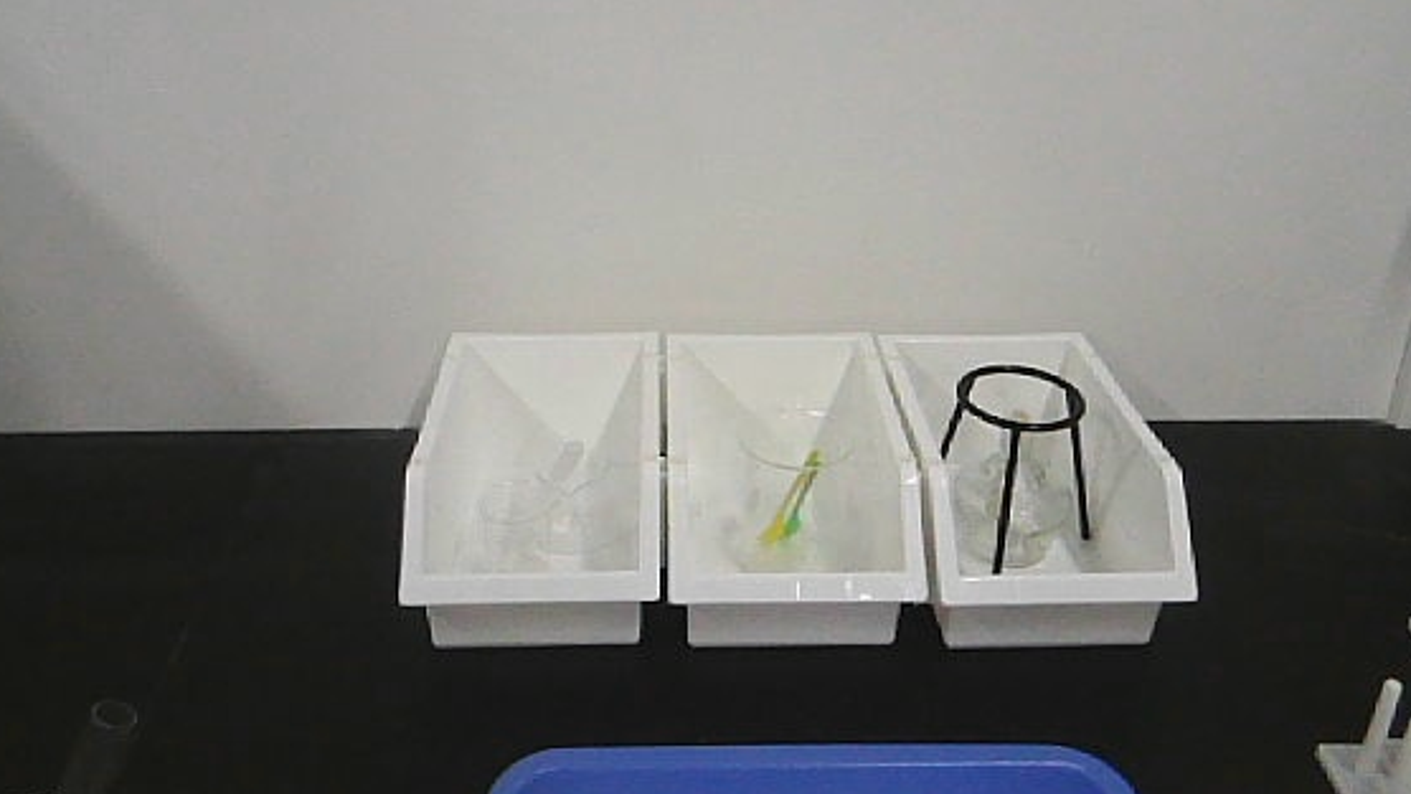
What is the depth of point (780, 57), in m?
0.904
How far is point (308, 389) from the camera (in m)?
1.006
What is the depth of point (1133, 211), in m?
0.963
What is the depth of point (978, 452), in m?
0.948
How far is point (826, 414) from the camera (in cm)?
93.9
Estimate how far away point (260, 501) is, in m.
0.927
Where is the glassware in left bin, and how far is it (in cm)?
(544, 523), 88.0 cm
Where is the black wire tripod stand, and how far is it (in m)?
(965, 409), 0.927 m
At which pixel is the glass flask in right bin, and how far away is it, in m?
(1041, 539), 0.865 m
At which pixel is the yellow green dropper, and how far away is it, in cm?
(785, 526), 86.0 cm
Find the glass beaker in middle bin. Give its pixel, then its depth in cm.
(785, 468), 94.1 cm
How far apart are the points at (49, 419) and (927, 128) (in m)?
0.735
